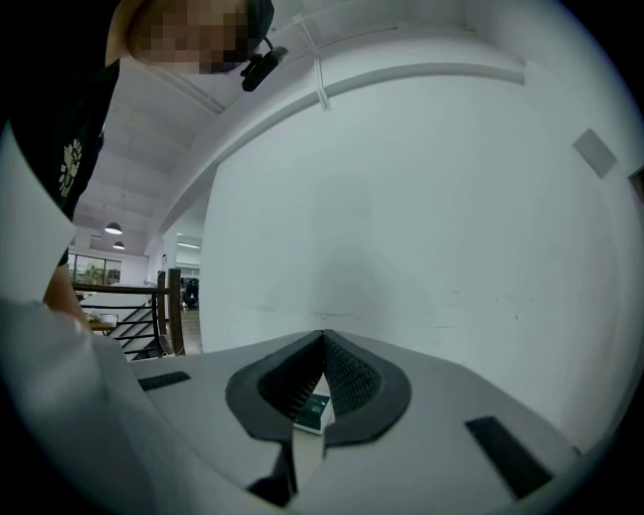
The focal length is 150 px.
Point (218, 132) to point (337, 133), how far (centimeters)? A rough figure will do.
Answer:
Roughly 142 centimeters.
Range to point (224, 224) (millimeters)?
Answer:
Roughly 792 millimeters.
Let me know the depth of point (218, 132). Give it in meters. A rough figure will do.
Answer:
Roughly 1.07 meters.
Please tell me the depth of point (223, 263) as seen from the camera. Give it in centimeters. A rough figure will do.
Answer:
Roughly 75 centimeters.
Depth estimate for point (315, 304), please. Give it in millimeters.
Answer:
Roughly 488 millimeters.
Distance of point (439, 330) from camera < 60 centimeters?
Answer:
Yes.
